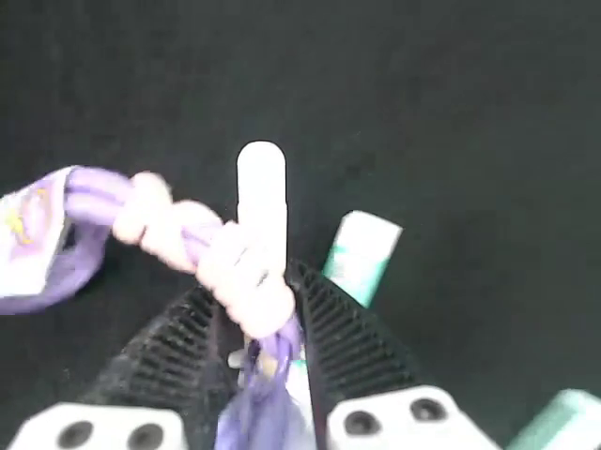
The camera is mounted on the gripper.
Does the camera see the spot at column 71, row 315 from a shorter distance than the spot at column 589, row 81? Yes
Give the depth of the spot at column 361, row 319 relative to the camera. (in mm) 107
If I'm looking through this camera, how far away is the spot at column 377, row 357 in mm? 96
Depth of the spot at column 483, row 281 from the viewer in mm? 187
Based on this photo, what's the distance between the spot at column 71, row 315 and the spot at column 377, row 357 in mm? 117
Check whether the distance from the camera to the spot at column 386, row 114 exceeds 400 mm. No
